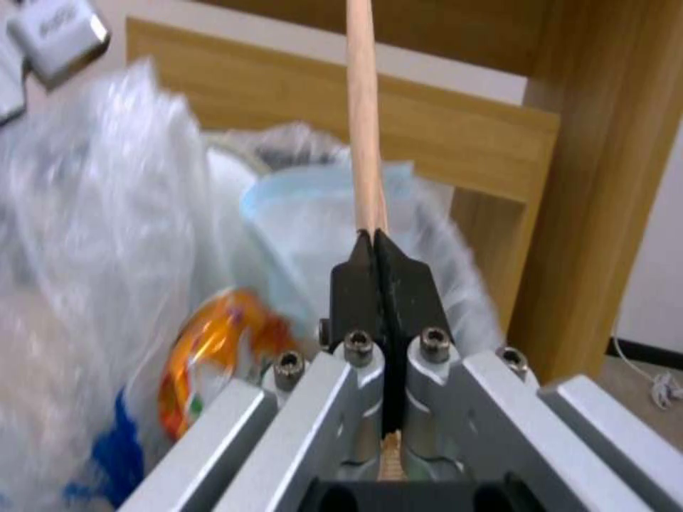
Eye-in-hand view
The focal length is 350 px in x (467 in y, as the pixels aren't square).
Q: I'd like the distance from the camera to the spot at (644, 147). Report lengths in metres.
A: I'd say 0.427 m.
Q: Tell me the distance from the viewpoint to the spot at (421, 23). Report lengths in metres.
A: About 0.678 m.
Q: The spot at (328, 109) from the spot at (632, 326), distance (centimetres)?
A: I'd say 132.0 cm.
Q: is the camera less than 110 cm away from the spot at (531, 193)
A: yes
